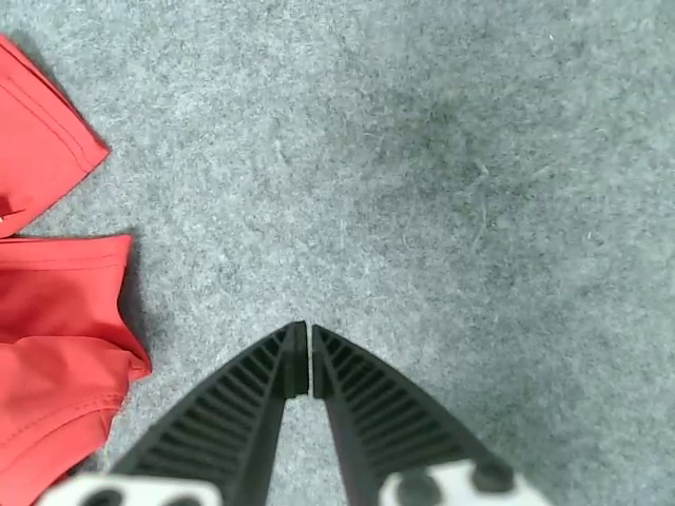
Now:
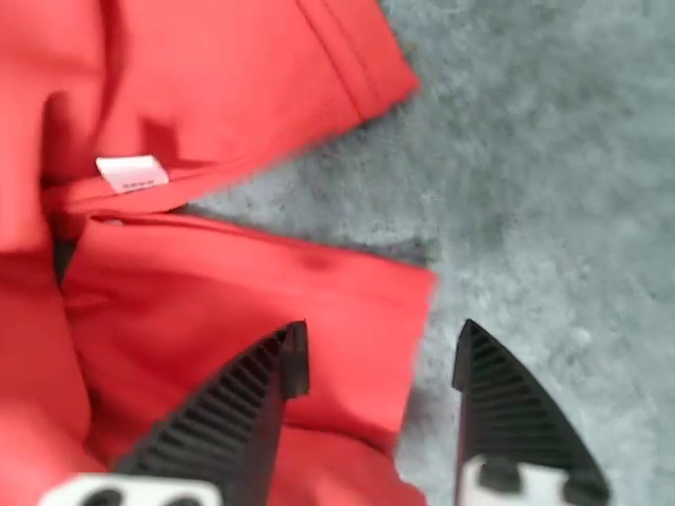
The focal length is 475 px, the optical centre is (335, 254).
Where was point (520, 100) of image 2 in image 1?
[159, 148]
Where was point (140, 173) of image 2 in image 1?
out of view
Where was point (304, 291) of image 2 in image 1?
[73, 264]
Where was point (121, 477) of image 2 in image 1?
on the gripper
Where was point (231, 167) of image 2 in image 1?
[32, 209]
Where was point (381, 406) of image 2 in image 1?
[111, 314]
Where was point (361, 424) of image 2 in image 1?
[105, 329]
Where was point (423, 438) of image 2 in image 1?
[165, 347]
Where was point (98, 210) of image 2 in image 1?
out of view
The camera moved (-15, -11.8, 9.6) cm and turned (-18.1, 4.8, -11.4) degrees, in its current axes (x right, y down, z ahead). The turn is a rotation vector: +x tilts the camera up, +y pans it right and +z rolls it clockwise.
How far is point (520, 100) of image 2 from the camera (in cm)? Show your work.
Same point in image 1: (159, 148)
Lens distortion: small
Corrected for the turn = (159, 148) rotated by (18.1, -4.8, 11.4) degrees = (127, -81)
Parallax in x = 127 - 520 = -393 px
Pixels from centre = 127 - 335 = -208 px
Depth = (focal length · move right - pixels from centre · move ahead) / parallax = (475 · (-15) - (-208) · 9.6) / (-393) = (-7125 - (-1996.8)) / (-393) = -5128.2 / (-393) = 13.0 cm
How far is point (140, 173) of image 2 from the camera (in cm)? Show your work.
Same point in image 1: out of view, so can't triangulate
Depth by eye ≈ 13.1 cm
